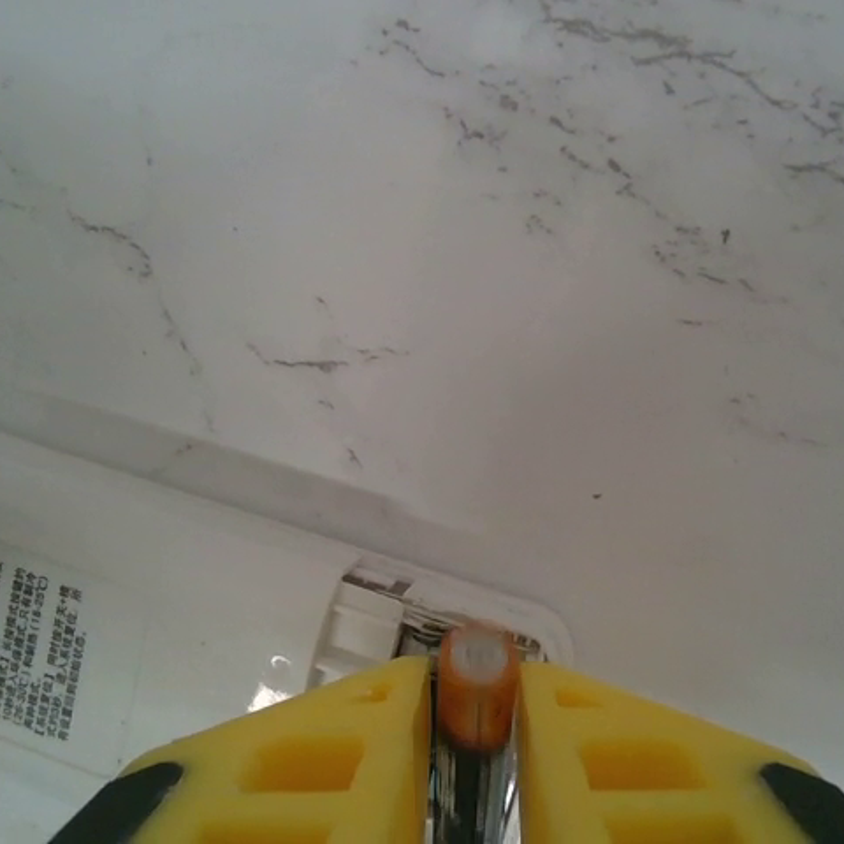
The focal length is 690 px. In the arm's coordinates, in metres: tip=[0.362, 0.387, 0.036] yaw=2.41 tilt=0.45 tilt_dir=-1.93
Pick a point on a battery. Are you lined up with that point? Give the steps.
Battery: at (479, 683)
Spot straight below the gripper: (473, 694)
Error right in the image ~ 0.002 m
Error up in the image ~ 0.006 m
Image right, in the arm's axes = (cos(yaw), sin(yaw)) = (cos(2.41), sin(2.41)) = (-0.744, 0.668)
Image up, in the arm's axes = (-sin(yaw), cos(yaw)) = (-0.668, -0.744)
Move = error right * image right + error up * image up = 0.002 * (-0.744, 0.668) + 0.006 * (-0.668, -0.744) = (-0.005, -0.003) m
Target = tip + move = (0.362, 0.387) + (-0.005, -0.003) = (0.357, 0.384) m
Distance to move = sqrt((-0.005)**2 + (-0.003)**2) = 0.006 m
Lined up (within 0.02 m)? 0.006 < 0.02, so yes
